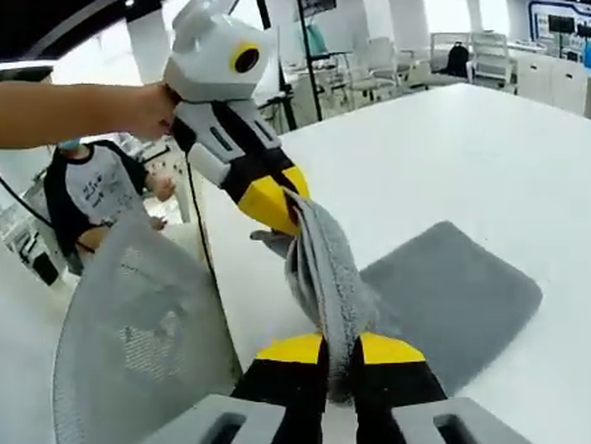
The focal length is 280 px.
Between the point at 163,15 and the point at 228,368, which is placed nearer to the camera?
the point at 228,368

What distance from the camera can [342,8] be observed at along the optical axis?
3.823m

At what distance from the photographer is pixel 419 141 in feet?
1.984

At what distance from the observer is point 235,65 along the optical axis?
0.183m

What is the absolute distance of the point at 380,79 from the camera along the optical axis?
2.975 meters

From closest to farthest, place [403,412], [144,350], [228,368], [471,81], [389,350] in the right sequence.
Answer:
[403,412], [389,350], [144,350], [228,368], [471,81]

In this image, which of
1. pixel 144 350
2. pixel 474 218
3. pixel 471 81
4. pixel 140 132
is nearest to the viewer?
pixel 140 132

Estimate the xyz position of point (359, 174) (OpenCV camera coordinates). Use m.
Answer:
(0.129, -0.097, 0.547)

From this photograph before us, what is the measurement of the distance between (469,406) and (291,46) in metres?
5.062

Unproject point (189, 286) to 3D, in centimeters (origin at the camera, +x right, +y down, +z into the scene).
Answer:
(-15.7, 9.5, 38.0)

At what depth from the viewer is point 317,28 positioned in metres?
1.650

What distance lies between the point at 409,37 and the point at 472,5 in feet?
8.814

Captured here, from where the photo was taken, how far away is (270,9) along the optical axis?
3689 mm

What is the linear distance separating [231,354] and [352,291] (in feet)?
0.821

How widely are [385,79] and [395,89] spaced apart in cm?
53.1

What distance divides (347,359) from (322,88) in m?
2.528

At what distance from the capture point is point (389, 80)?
291.7 cm

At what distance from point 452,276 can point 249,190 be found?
10.26 inches

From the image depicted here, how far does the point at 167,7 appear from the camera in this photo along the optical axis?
3.125 m

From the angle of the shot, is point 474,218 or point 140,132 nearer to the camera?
point 140,132

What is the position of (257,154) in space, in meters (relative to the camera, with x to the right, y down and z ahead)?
(-0.033, -0.056, 0.228)

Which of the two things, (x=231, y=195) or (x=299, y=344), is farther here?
(x=231, y=195)

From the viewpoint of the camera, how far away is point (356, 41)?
4169mm
